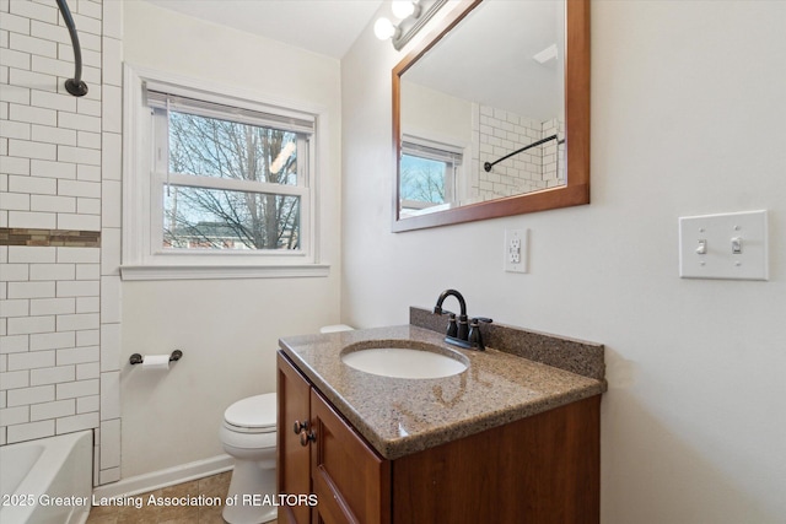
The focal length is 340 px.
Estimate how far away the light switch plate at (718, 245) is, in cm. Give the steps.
Endpoints: (678, 245), (768, 245)
Actual size: about 15.6 cm
Apparent size = 768 - 678 = 90 px
Depth = focal length * actual size / apparent size = 340 * 15.6 / 90 = 58.9 cm
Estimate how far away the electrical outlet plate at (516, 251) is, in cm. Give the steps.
Endpoints: (516, 228), (516, 273)
Actual size: about 12.9 cm
Apparent size = 273 - 228 = 45 px
Depth = focal length * actual size / apparent size = 340 * 12.9 / 45 = 97.5 cm
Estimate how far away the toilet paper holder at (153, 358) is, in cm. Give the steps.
Endpoints: (128, 360), (182, 356)
Actual size: about 26.4 cm
Apparent size = sqrt((182 - 128)^2 + (360 - 356)^2) = 54 px
Depth = focal length * actual size / apparent size = 340 * 26.4 / 54 = 166.2 cm
